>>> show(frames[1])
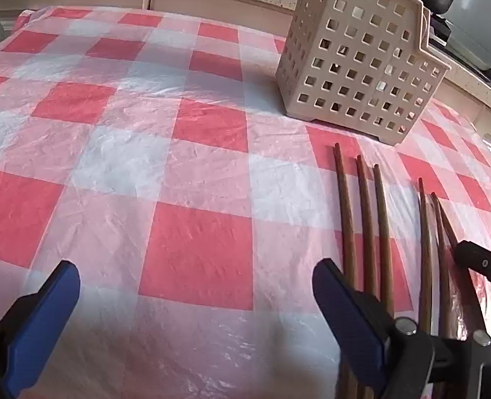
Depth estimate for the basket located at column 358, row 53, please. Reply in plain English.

The basket located at column 358, row 53 sits about 22.7 centimeters away.

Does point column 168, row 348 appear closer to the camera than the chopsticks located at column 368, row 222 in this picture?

Yes

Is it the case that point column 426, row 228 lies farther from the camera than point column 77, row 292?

Yes

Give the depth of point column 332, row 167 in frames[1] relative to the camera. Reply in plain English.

Approximately 24.1 centimeters.

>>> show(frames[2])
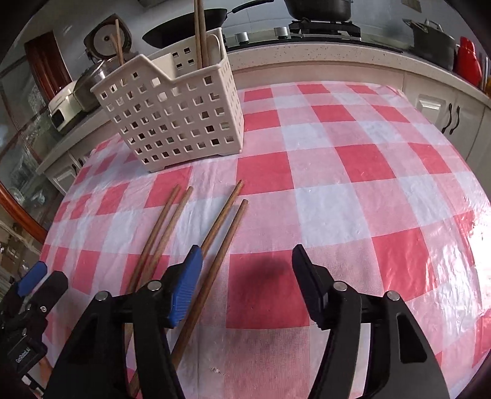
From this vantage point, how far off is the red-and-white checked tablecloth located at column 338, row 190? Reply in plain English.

Roughly 15.7 centimeters.

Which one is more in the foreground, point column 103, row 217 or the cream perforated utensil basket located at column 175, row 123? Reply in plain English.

The cream perforated utensil basket located at column 175, row 123, I think.

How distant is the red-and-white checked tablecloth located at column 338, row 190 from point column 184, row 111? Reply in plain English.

approx 16.8 centimeters

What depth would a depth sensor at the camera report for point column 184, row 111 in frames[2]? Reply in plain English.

About 17.0 centimeters from the camera.

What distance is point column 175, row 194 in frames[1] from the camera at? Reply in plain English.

Roughly 17.7 centimeters.

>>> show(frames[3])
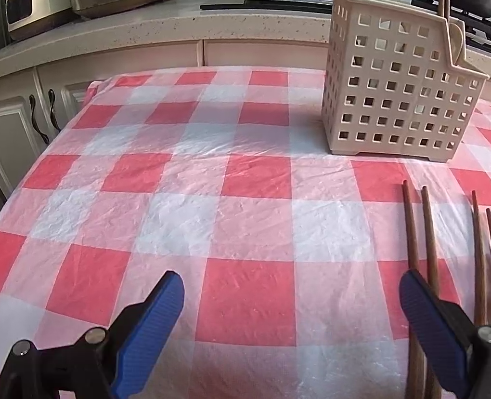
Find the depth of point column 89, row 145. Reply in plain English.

I'd estimate 30.2 centimeters.

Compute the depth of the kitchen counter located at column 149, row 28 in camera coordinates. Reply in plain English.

Estimated at 40.3 centimeters.

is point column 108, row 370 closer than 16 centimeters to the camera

Yes

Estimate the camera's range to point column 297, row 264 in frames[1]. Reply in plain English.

Approximately 17.0 centimeters.

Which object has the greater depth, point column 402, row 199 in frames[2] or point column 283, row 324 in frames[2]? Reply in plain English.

Point column 402, row 199 in frames[2] is further.

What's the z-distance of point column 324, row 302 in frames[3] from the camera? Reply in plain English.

Somewhere near 16.5 centimeters.

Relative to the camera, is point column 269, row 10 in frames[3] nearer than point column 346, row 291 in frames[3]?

No

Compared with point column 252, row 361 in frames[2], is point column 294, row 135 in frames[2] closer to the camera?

No

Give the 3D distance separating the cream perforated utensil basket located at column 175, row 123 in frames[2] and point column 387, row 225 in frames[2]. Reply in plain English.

My estimate is 22.8 centimeters.

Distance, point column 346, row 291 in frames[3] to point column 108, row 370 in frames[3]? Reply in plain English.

Somewhere around 14.3 centimeters.

